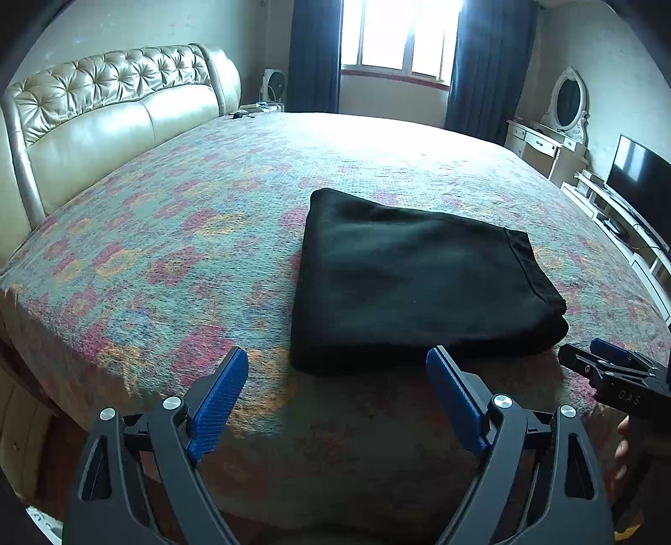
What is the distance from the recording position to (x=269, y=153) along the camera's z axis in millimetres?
670

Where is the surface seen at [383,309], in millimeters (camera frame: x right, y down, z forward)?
(37, 24, 206)

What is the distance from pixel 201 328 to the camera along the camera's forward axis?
0.759 feet

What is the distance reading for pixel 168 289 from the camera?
26.5 cm

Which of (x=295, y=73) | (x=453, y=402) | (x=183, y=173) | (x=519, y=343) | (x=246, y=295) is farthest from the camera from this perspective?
(x=295, y=73)

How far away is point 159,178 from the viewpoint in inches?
21.63

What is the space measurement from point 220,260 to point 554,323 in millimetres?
403

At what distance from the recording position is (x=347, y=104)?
2.599 metres

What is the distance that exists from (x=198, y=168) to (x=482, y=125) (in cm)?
314.0

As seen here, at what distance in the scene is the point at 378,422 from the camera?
0.178 meters

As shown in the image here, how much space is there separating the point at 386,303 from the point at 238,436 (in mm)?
163

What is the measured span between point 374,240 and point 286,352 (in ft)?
0.487

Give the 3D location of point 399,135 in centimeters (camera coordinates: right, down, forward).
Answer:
(27.3, -64.4, 99.0)

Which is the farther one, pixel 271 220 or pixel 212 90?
pixel 212 90

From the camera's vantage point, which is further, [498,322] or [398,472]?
[498,322]

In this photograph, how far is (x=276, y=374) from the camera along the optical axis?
204mm

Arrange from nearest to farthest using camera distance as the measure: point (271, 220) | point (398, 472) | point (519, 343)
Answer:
point (398, 472) → point (519, 343) → point (271, 220)

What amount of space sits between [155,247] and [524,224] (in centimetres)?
73.1

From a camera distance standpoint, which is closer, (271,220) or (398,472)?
(398,472)

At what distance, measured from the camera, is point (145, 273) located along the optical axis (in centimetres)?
28.0

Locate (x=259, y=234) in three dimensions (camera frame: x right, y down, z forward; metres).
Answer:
(-0.113, -0.067, 0.357)

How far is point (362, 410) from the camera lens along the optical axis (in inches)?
7.32

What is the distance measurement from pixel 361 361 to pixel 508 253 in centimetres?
24.5
